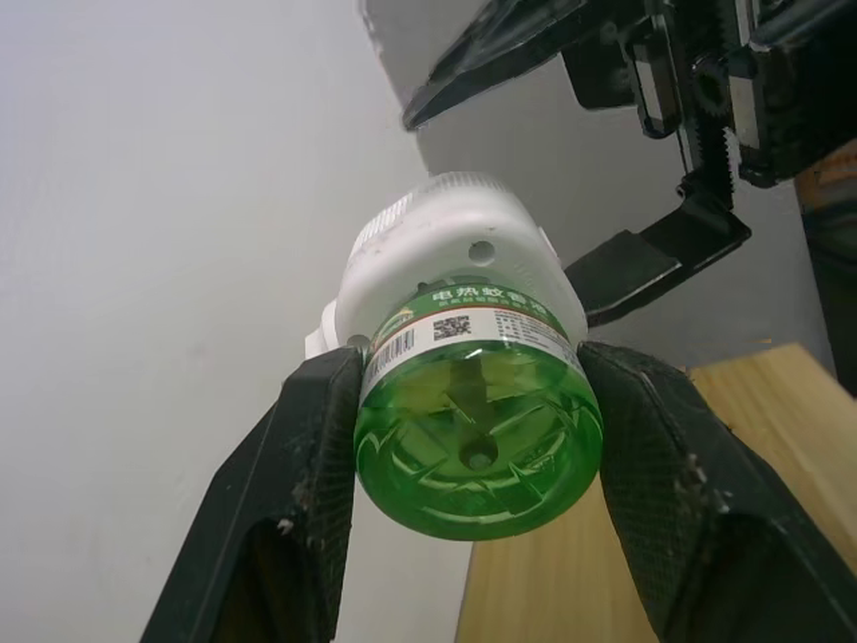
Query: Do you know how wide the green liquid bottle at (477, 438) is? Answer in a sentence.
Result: The physical width of the green liquid bottle at (477, 438) comes out to 1.4 in.
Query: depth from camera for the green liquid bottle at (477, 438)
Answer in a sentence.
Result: Seen from the camera, the green liquid bottle at (477, 438) lies at a depth of 3.3 in.
